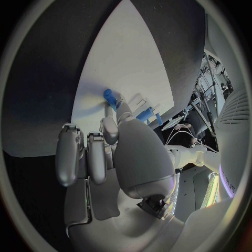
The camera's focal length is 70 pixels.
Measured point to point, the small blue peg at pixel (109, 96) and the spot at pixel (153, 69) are 8 cm apart.
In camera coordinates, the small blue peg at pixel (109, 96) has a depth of 11 cm.
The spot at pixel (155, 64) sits 9 cm from the camera.
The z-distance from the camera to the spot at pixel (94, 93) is 10 cm.
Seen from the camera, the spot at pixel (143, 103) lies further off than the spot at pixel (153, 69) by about 5 cm.
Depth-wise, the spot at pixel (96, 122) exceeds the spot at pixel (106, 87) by 7 cm.
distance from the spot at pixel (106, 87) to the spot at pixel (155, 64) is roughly 8 cm
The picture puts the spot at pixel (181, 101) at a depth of 31 cm.
